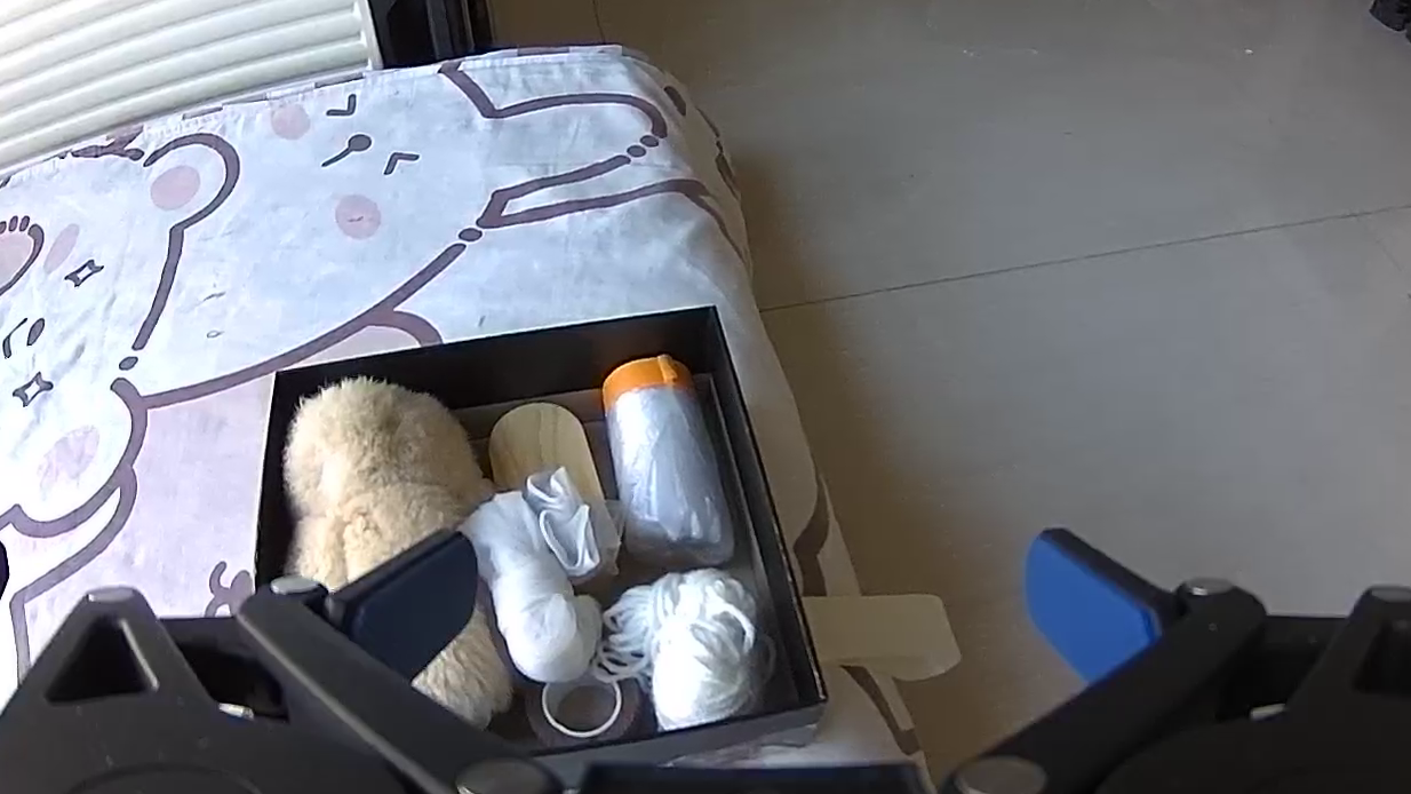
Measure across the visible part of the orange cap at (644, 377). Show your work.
Physical span ≈ 3.9 cm
Edge pixels: (602, 390), (684, 366)
Apparent span = √((684 - 602)² + (390 - 366)²) = 85 px
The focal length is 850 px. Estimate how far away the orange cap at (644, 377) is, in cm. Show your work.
Distance from the camera = focal length × physical span / apparent span = 850 × 3.9 / 85 = 39.0 cm
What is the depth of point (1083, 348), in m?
0.677
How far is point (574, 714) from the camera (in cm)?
28.5
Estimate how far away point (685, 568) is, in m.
0.332
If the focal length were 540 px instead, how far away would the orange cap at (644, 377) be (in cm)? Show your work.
Distance from the camera = focal length × physical span / apparent span = 540 × 3.9 / 85 = 24.8 cm
